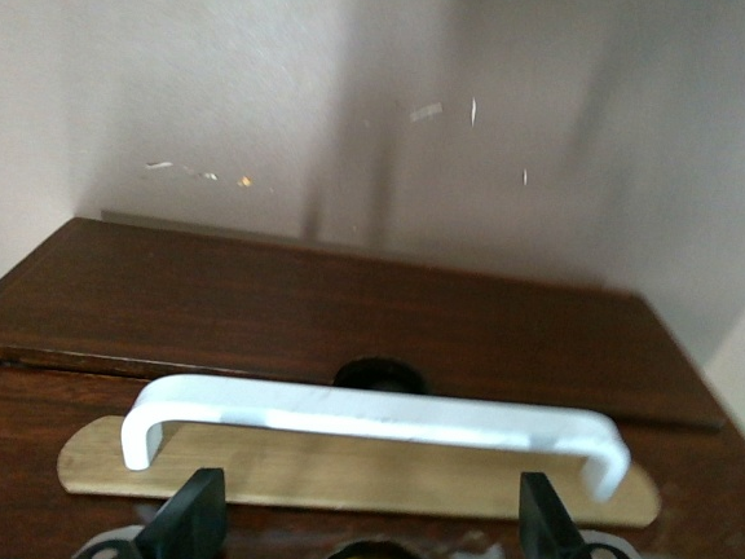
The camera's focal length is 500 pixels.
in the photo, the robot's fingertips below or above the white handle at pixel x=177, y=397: below
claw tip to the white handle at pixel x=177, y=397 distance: 7 cm
